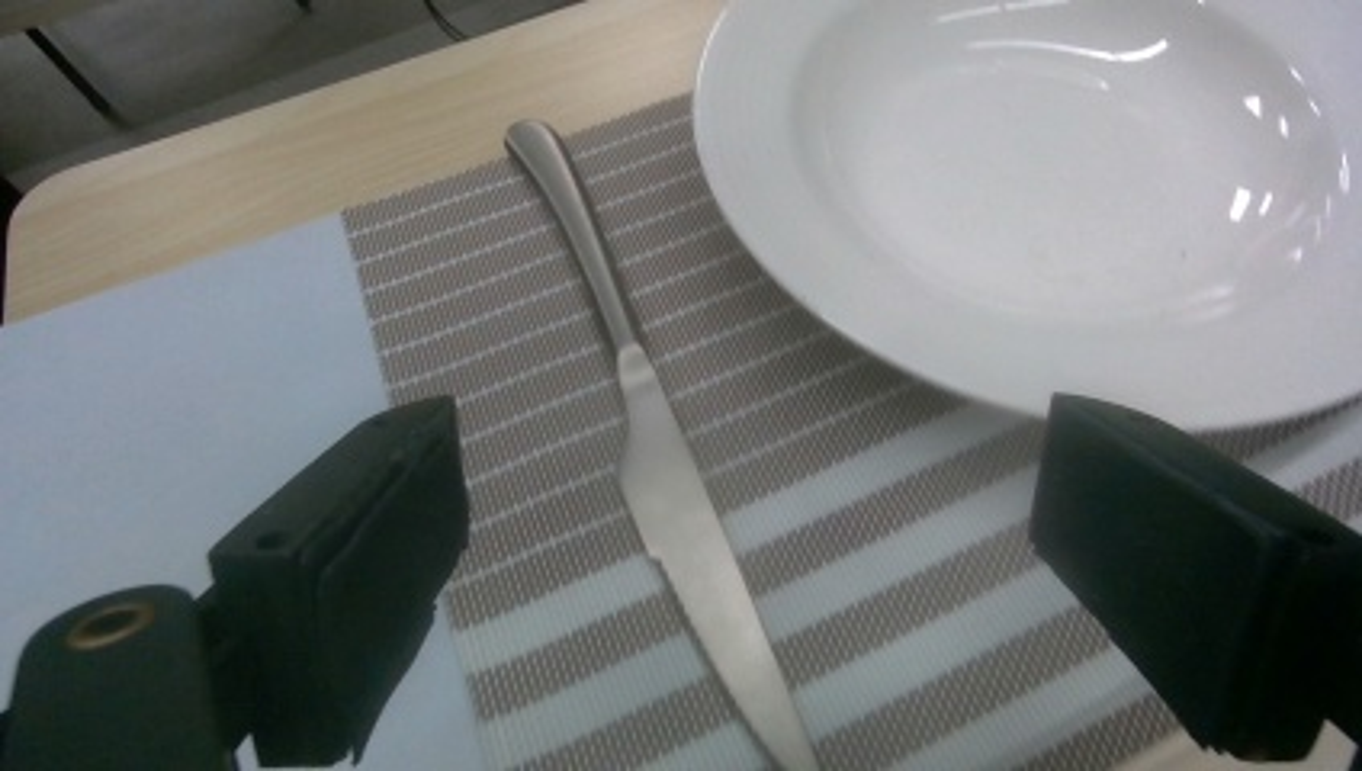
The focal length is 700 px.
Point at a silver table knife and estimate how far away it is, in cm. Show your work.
Location: (676, 496)
Endpoints: (616, 467), (682, 440)
Span in pixels = sqrt((682 - 616)^2 + (467 - 440)^2) = 71 px
Physical span: about 1.9 cm
Distance from the camera = focal length * physical span / span in pixels = 700 * 1.9 / 71 = 18.7 cm
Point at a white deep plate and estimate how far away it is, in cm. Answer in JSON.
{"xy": [1045, 178], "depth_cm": 22.1}
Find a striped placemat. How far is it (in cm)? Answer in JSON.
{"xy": [531, 399], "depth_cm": 20.2}
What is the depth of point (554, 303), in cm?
21.7
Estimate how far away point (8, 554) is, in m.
0.19
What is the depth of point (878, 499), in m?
0.18
